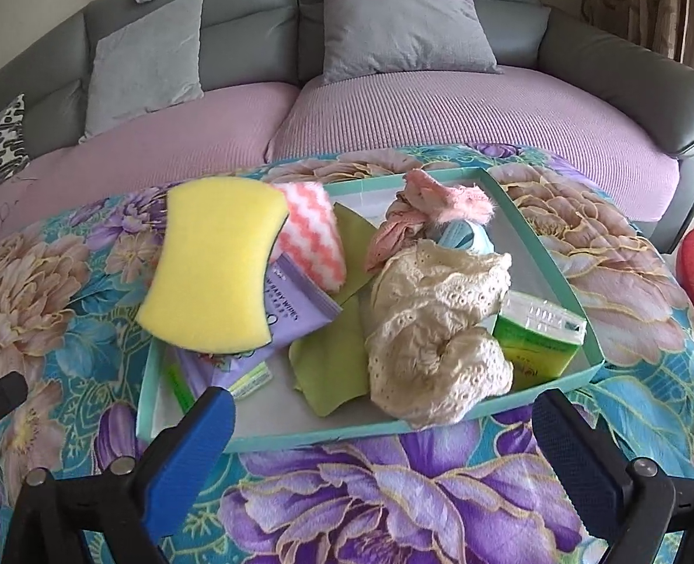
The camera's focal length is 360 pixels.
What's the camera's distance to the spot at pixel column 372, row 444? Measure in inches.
Roughly 7.7 inches.

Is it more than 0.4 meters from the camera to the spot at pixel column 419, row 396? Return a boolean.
False

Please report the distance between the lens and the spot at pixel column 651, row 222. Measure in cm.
Roughly 55.3 centimeters.

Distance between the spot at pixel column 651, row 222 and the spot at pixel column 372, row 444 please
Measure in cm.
Roughly 75.7 centimeters.

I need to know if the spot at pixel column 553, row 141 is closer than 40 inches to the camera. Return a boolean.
True

